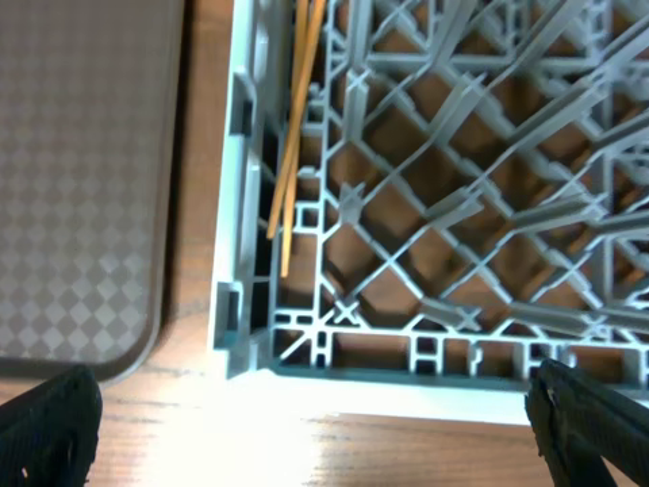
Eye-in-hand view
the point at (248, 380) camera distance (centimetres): 25.2
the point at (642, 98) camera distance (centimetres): 27.9
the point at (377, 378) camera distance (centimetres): 26.2
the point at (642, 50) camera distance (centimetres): 28.5
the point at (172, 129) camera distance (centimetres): 29.1
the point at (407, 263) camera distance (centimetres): 28.5
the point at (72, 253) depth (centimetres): 29.1
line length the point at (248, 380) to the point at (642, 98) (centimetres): 29.7
